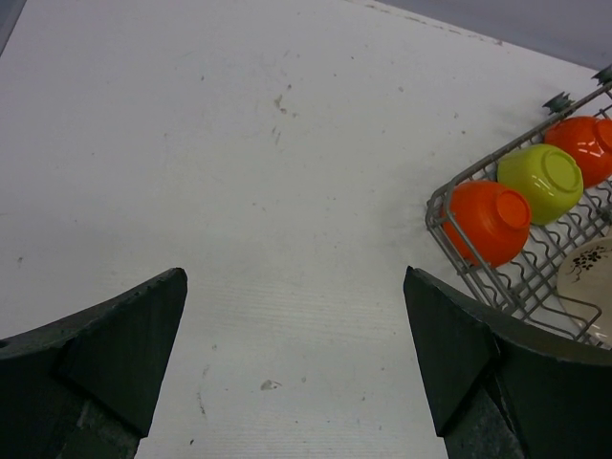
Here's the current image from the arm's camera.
Should a person facing the camera turn right to look at the rack seen at x=519, y=287? No
After turning this image 90 degrees to the left, is the orange bowl seen at x=490, y=210 in the top or bottom half? Top
